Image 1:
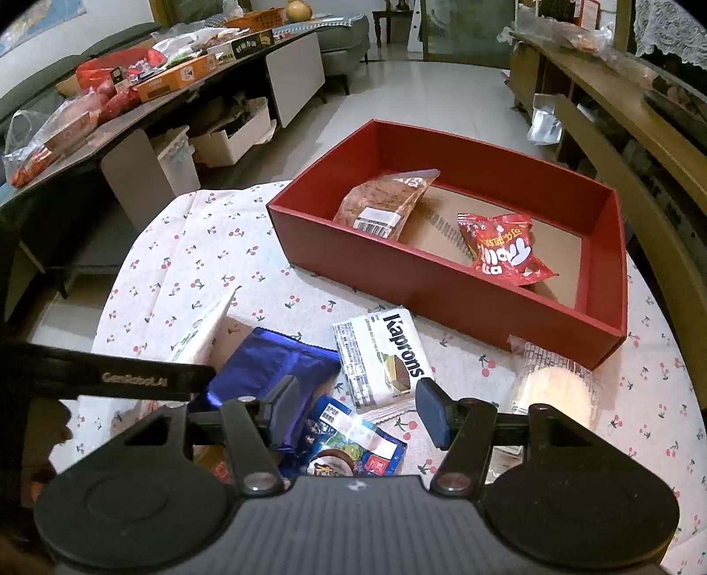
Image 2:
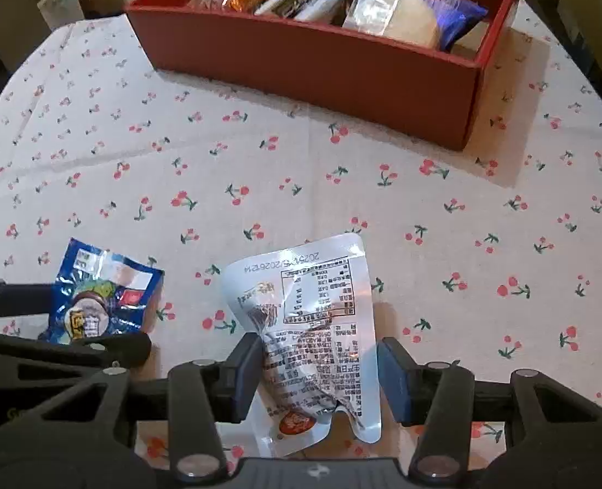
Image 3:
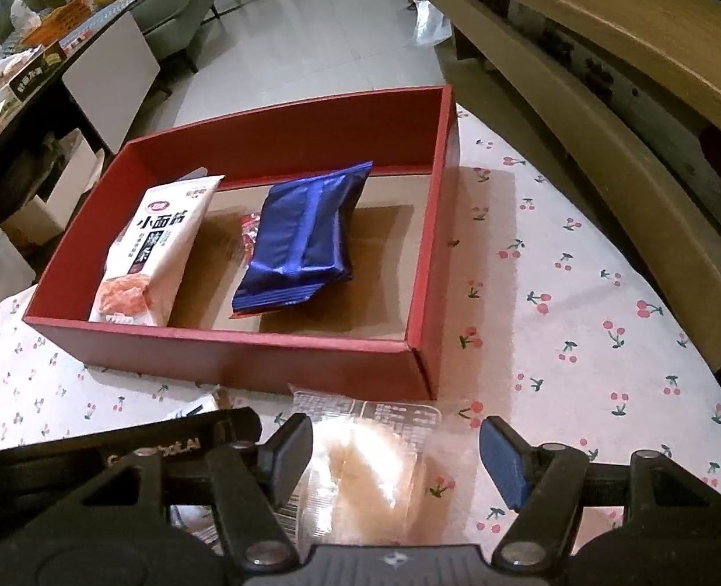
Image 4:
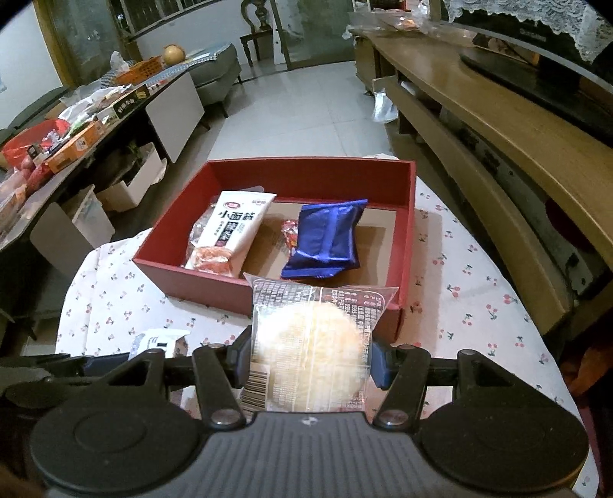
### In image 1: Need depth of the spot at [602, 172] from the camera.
About 0.391 m.

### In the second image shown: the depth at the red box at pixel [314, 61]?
About 0.236 m.

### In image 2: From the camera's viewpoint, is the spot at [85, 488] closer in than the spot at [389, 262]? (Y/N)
Y.

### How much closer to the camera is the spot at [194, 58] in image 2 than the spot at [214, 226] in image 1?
0.058 m.

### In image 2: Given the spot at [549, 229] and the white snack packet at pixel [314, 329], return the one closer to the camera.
The white snack packet at pixel [314, 329].

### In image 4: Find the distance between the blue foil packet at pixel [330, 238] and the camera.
About 0.274 m.

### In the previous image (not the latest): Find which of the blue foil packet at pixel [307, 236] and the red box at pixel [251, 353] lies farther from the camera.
The blue foil packet.

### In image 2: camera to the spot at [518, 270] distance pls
About 0.196 m.

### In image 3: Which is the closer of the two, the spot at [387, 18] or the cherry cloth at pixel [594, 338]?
The cherry cloth at pixel [594, 338].

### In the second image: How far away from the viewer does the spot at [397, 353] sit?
About 0.118 m.

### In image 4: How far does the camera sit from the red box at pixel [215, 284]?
About 0.246 m.

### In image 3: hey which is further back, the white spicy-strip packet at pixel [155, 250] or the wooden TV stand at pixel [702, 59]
The white spicy-strip packet.

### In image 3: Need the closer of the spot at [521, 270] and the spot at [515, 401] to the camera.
The spot at [515, 401].

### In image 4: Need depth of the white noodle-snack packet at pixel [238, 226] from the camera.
About 0.301 m.

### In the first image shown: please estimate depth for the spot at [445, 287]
About 0.215 m.

